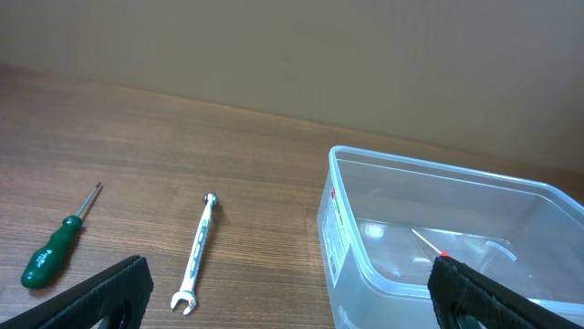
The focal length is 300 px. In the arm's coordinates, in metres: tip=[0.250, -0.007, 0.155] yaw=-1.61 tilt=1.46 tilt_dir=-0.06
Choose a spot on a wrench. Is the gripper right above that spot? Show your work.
Wrench: at (185, 293)
Spot straight below the gripper: below the picture
Error right in the picture: about -0.054 m
Error up in the picture: about 0.088 m
Picture right, in the arm's axes = (cos(yaw), sin(yaw)) = (cos(-1.61), sin(-1.61)) = (-0.039, -0.999)
Picture up, in the arm's axes = (-sin(yaw), cos(yaw)) = (0.999, -0.039)
Move = error right * picture right + error up * picture up = -0.054 * (-0.039, -0.999) + 0.088 * (0.999, -0.039) = (0.090, 0.051) m
Target = tip + move = (0.250, -0.007) + (0.090, 0.051) = (0.340, 0.044) m
Distance to move = sqrt(0.090^2 + 0.051^2) = 0.103 m
Lined up (within 0.02 m)? 0.103 >= 0.02, so no
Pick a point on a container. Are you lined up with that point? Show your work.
Container: at (411, 208)
Spot straight below the gripper: below the picture
Error right in the picture: about 0.186 m
Error up in the picture: about 0.228 m
Picture right, in the arm's axes = (cos(yaw), sin(yaw)) = (cos(-1.61), sin(-1.61)) = (-0.039, -0.999)
Picture up, in the arm's axes = (-sin(yaw), cos(yaw)) = (0.999, -0.039)
Move = error right * picture right + error up * picture up = 0.186 * (-0.039, -0.999) + 0.228 * (0.999, -0.039) = (0.221, -0.195) m
Target = tip + move = (0.250, -0.007) + (0.221, -0.195) = (0.471, -0.202) m
Distance to move = sqrt(0.221^2 + (-0.195)^2) = 0.295 m
Lined up (within 0.02 m)? 0.295 >= 0.02, so no
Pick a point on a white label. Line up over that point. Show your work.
White label: at (335, 229)
Spot straight below the gripper: below the picture
Error right in the picture: about 0.064 m
Error up in the picture: about 0.135 m
Picture right, in the arm's axes = (cos(yaw), sin(yaw)) = (cos(-1.61), sin(-1.61)) = (-0.039, -0.999)
Picture up, in the arm's axes = (-sin(yaw), cos(yaw)) = (0.999, -0.039)
Move = error right * picture right + error up * picture up = 0.064 * (-0.039, -0.999) + 0.135 * (0.999, -0.039) = (0.132, -0.069) m
Target = tip + move = (0.250, -0.007) + (0.132, -0.069) = (0.382, -0.076) m
Distance to move = sqrt(0.132^2 + (-0.069)^2) = 0.149 m
Lined up already (within 0.02 m)? 0.149 >= 0.02, so no
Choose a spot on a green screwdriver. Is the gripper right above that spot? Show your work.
Green screwdriver: at (47, 260)
Spot straight below the gripper: below the picture
Error right in the picture: about -0.169 m
Error up in the picture: about 0.097 m
Picture right, in the arm's axes = (cos(yaw), sin(yaw)) = (cos(-1.61), sin(-1.61)) = (-0.039, -0.999)
Picture up, in the arm's axes = (-sin(yaw), cos(yaw)) = (0.999, -0.039)
Move = error right * picture right + error up * picture up = -0.169 * (-0.039, -0.999) + 0.097 * (0.999, -0.039) = (0.103, 0.165) m
Target = tip + move = (0.250, -0.007) + (0.103, 0.165) = (0.353, 0.158) m
Distance to move = sqrt(0.103^2 + 0.165^2) = 0.195 m
Lined up (within 0.02 m)? 0.195 >= 0.02, so no
